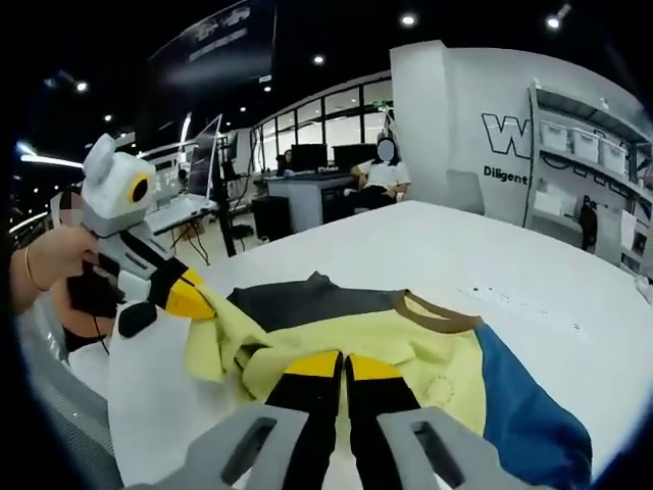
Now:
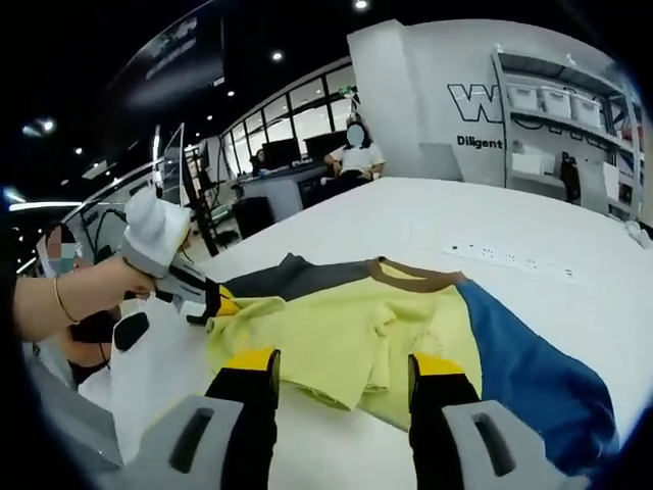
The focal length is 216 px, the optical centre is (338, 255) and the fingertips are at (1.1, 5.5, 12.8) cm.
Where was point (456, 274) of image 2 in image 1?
[476, 318]
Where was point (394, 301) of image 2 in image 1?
[415, 339]
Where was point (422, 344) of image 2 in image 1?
[437, 387]
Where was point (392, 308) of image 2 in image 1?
[413, 346]
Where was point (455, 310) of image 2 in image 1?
[471, 355]
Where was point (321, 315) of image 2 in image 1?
[345, 343]
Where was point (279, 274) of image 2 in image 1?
[304, 291]
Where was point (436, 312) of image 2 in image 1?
[454, 356]
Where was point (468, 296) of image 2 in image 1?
[484, 342]
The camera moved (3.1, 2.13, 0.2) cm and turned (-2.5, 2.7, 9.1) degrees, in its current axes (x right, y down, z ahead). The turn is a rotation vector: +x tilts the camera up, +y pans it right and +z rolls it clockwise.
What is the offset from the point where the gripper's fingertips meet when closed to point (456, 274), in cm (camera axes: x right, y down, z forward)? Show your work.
Match in image 1: (476, 318)
Lens distortion: too large to triangulate
Depth ≈ 25.1 cm
Right of the camera ≈ 15.4 cm
Down from the camera ≈ 2.4 cm
From the fingertips = (right, down, depth) − fingertips = (15.4, 2.4, 25.1) − (1.1, 5.5, 12.8) = (14.3, -3.1, 12.3) cm
Is that point where the fingertips would close? no
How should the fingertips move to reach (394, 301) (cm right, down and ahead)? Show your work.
Match in image 1: (415, 339)
Lens distortion: too large to triangulate
Depth ≈ 23.1 cm
Right of the camera ≈ 6.2 cm
Down from the camera ≈ 5.1 cm
From the fingertips = (right, down, depth) − fingertips = (6.2, 5.1, 23.1) − (1.1, 5.5, 12.8) = (5.1, -0.4, 10.3) cm
Is that point where the fingertips would close? no
